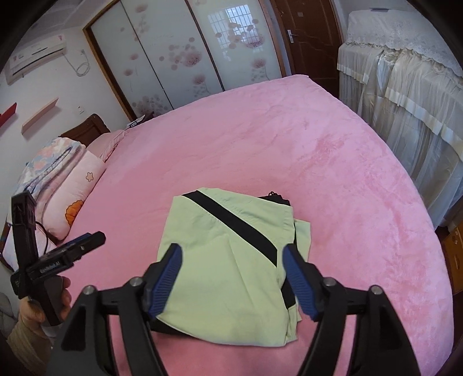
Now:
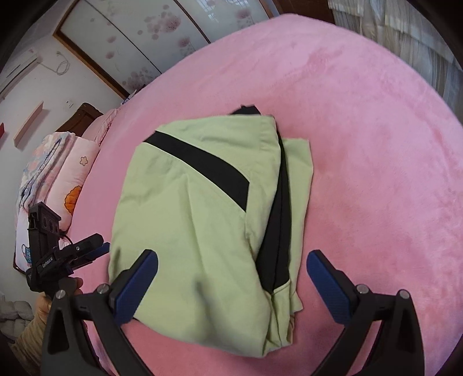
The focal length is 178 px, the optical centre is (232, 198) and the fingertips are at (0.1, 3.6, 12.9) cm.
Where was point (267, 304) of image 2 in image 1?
[287, 316]
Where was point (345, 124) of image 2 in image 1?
[335, 214]
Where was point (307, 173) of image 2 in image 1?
[307, 245]
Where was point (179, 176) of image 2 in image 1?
[221, 235]
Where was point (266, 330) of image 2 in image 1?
[286, 330]
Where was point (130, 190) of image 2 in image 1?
[174, 236]
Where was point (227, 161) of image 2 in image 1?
[262, 233]
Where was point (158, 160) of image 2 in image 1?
[202, 218]
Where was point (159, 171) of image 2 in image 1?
[203, 227]
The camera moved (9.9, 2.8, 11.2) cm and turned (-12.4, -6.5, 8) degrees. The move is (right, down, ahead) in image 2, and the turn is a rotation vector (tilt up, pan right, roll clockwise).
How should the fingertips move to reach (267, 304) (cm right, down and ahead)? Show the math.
In image 1: (287, 316)
Lens distortion: too large to triangulate
Estimated depth ≈ 12.0 cm
Right of the camera ≈ 2.7 cm
Down from the camera ≈ 8.3 cm
From the fingertips = (right, down, depth) − fingertips = (2.7, 8.3, 12.0) − (0.1, 3.6, 12.9) = (2.6, 4.7, -0.9) cm
If I closed now, would that point be between the fingertips? no
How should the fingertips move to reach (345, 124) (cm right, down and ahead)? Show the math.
In image 1: (335, 214)
Lens distortion: too large to triangulate
Estimated depth ≈ 18.2 cm
Right of the camera ≈ 14.7 cm
Down from the camera ≈ -9.7 cm
From the fingertips = (right, down, depth) − fingertips = (14.7, -9.7, 18.2) − (0.1, 3.6, 12.9) = (14.6, -13.3, 5.3) cm
If I closed now, would that point be between the fingertips? no
